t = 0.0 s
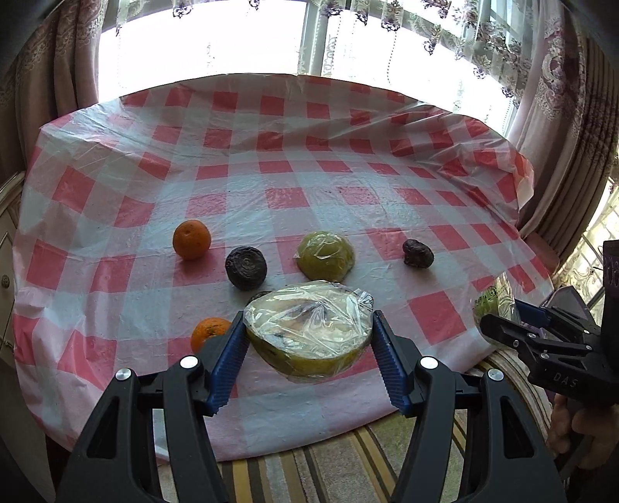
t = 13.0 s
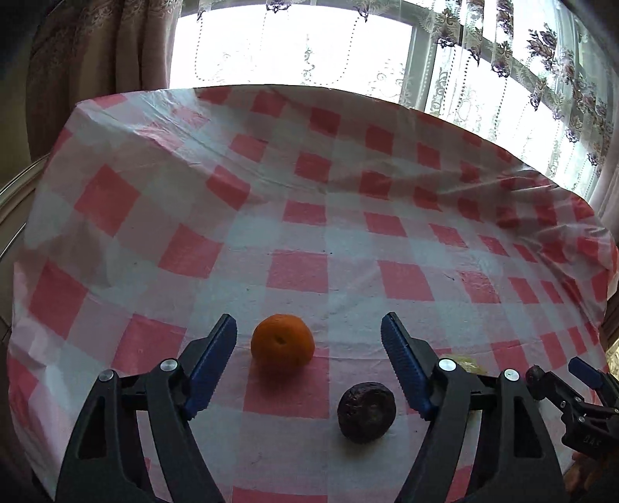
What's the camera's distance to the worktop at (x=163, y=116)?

239 mm

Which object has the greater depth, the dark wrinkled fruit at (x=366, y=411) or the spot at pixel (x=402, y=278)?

the spot at pixel (x=402, y=278)

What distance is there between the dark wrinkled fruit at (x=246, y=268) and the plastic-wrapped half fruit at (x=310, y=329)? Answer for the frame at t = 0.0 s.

120 mm

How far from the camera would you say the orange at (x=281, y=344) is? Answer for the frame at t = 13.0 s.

138 mm

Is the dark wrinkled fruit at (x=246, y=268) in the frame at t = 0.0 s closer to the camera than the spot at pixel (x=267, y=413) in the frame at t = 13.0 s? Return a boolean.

false

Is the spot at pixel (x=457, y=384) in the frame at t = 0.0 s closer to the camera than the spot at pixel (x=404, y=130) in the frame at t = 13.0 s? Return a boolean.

true

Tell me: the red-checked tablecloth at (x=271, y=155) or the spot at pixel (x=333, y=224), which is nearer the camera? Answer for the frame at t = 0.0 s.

the spot at pixel (x=333, y=224)

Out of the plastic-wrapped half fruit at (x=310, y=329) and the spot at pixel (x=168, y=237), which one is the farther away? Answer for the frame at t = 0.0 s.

the spot at pixel (x=168, y=237)

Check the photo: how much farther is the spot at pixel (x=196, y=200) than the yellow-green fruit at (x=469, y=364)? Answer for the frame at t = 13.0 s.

106 mm

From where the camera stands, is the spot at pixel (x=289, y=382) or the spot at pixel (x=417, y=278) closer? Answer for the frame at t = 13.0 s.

the spot at pixel (x=289, y=382)

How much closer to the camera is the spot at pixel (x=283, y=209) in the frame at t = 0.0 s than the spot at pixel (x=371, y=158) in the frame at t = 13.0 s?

94 mm

